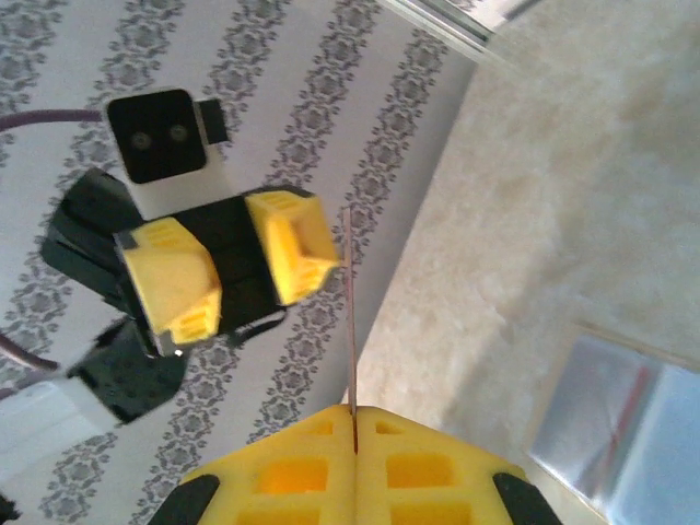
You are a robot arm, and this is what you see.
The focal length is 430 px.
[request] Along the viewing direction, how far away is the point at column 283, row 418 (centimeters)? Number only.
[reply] 74
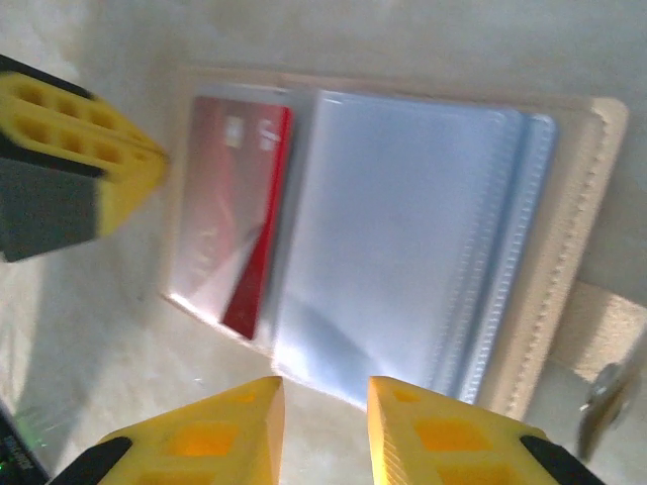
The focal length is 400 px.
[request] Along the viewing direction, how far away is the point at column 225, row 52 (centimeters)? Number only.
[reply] 16
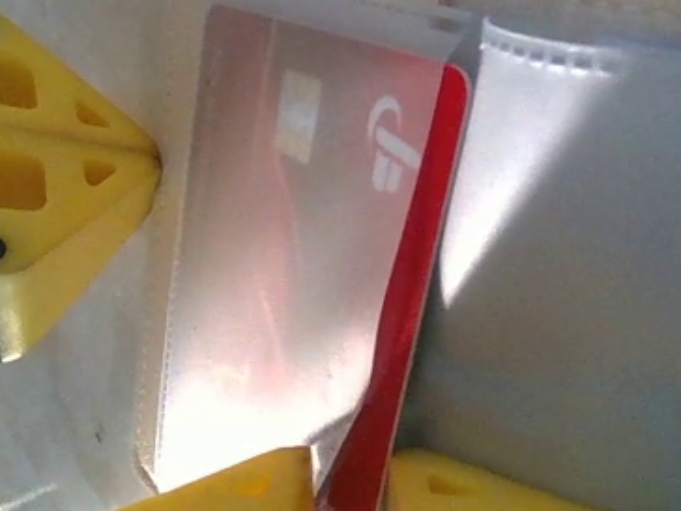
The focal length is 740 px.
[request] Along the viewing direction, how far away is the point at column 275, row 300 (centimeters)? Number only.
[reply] 11
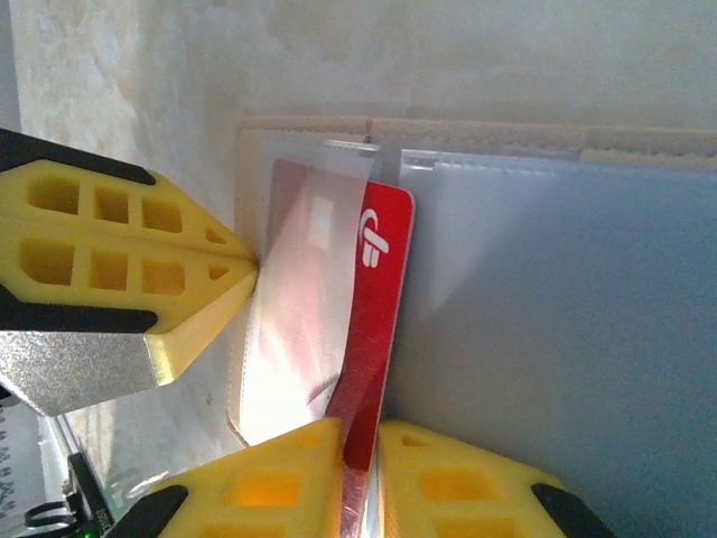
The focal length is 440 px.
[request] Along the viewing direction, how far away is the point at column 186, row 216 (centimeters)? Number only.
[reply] 12
